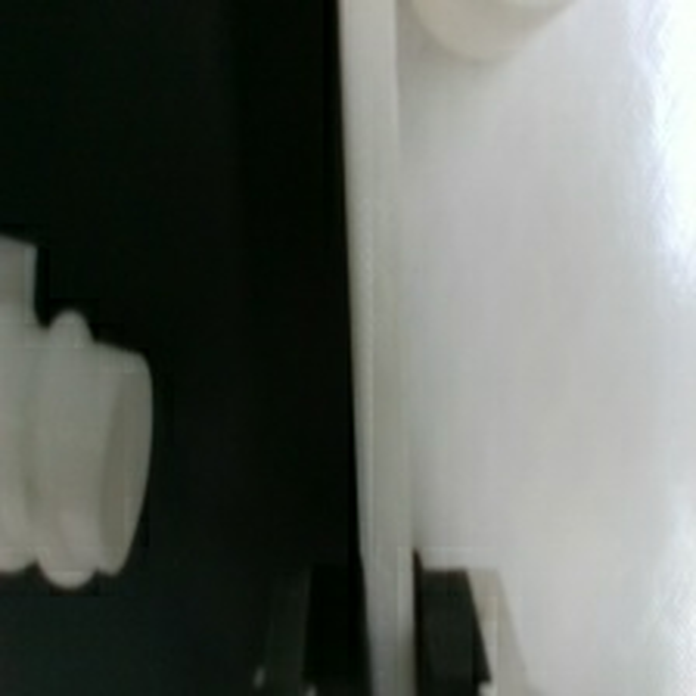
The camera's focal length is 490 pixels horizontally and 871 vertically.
What distance is the spot at pixel (x=141, y=45) from the camera at? Answer in cm.

8.9 centimeters

What distance is the spot at pixel (x=632, y=393) from the camera at? Answer in cm.

10.5 centimeters

What distance is the spot at pixel (x=262, y=57) from the camera at? Answer in cm.

9.0 centimeters

What distance is the spot at pixel (x=194, y=427) from the camera at? Answer in cm.

9.7 centimeters

What distance is the spot at pixel (x=613, y=622) from the camera at? Answer in cm.

10.9 centimeters

What distance is the spot at pixel (x=209, y=554) from the camera at? Answer in cm.

10.7 centimeters

Estimate the camera's range to the spot at pixel (x=632, y=222). Answer in cm.

10.3 centimeters

Straight-line distance, the spot at pixel (x=632, y=393) to the spot at pixel (x=194, y=427)? Answer in cm.

9.1 centimeters

